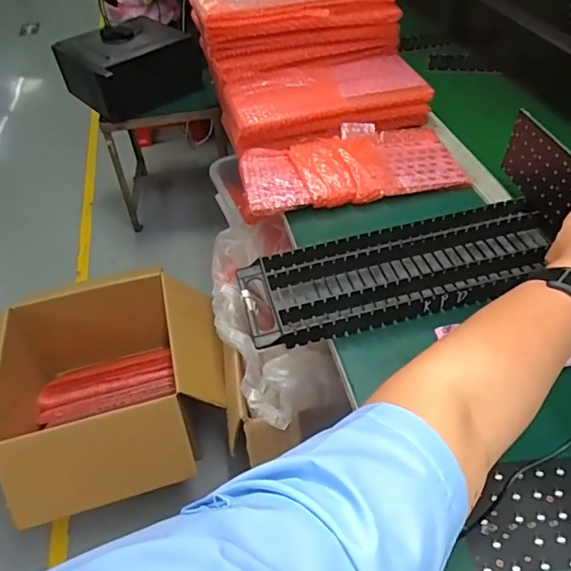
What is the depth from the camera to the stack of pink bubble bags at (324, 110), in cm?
90.1
